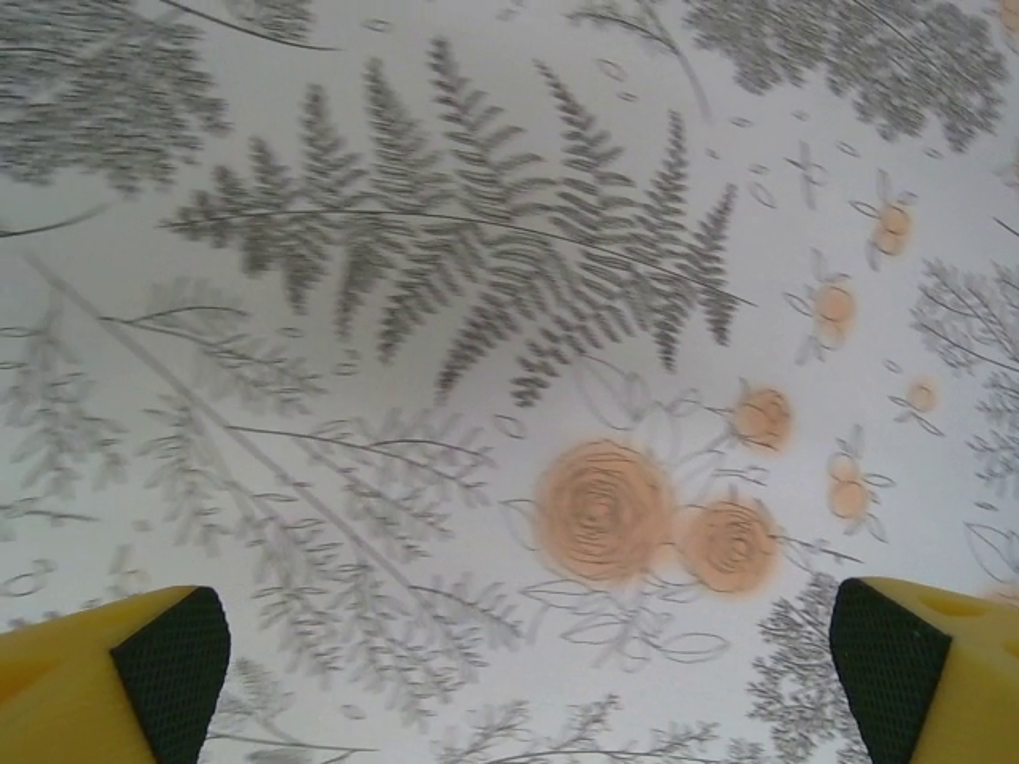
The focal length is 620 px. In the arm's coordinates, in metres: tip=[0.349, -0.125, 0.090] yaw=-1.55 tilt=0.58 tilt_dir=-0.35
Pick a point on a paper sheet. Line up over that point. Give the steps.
Paper sheet: pixel (518, 343)
Where the gripper would land: (459, 533)
Error right in the picture ≈ 0.016 m
Error up in the picture ≈ 0.053 m
Picture right, in the arm's axes = (cos(yaw), sin(yaw)) = (cos(-1.55), sin(-1.55)) = (0.021, -1.000)
Picture up, in the arm's axes = (-sin(yaw), cos(yaw)) = (1.000, 0.021)
Move = error right × picture right + error up × picture up = 0.016 × (0.021, -1.000) + 0.053 × (1.000, 0.021) = (0.053, -0.015) m
Goal = tip + move = (0.349, -0.125) + (0.053, -0.015) = (0.402, -0.140) m
Length of the move = √(0.053² + (-0.015)²) = 0.055 m
Lined up to begin with (within 0.02 m)? 0.055 ≥ 0.02, so no
